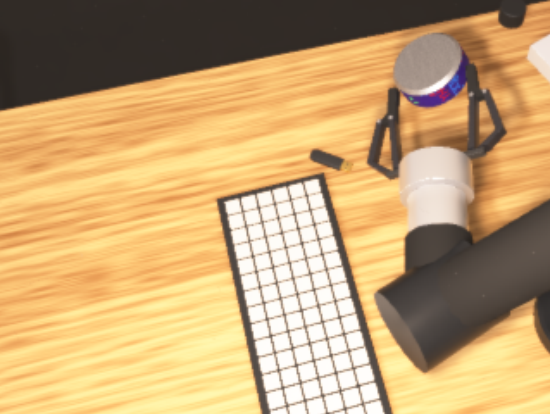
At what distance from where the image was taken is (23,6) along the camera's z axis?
2.187 meters

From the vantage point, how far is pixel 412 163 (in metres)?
0.857

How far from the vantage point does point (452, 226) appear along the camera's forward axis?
81.5cm

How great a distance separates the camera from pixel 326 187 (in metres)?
1.000

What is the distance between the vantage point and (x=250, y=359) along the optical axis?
922mm

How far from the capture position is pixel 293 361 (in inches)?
35.89

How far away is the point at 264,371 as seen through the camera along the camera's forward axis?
35.84 inches

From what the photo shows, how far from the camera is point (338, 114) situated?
105.7cm
